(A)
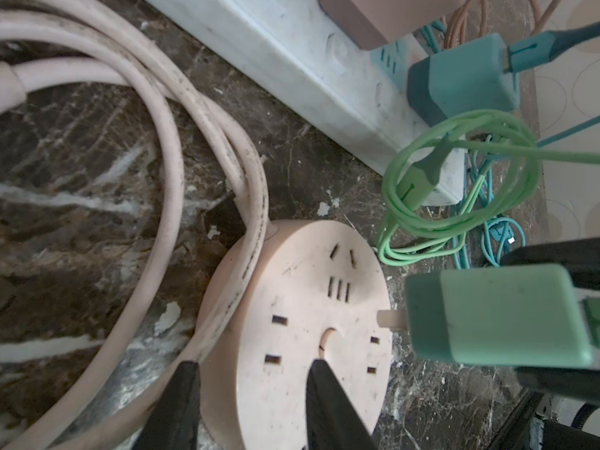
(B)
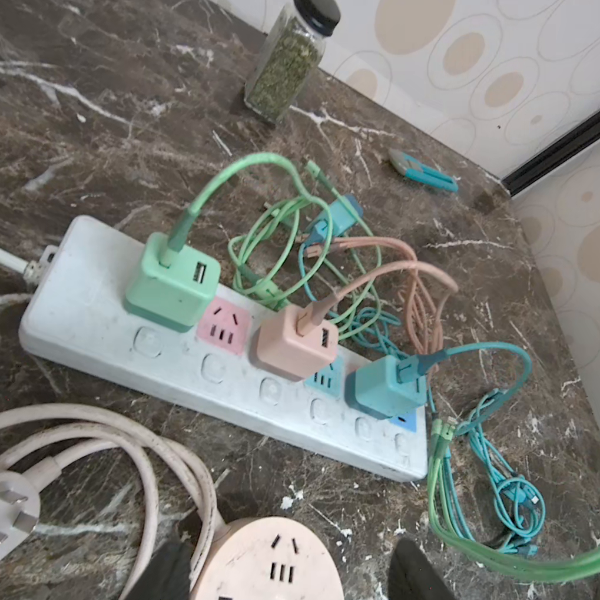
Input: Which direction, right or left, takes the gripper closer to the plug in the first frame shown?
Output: right
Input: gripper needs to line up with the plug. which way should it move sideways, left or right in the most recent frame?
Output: left
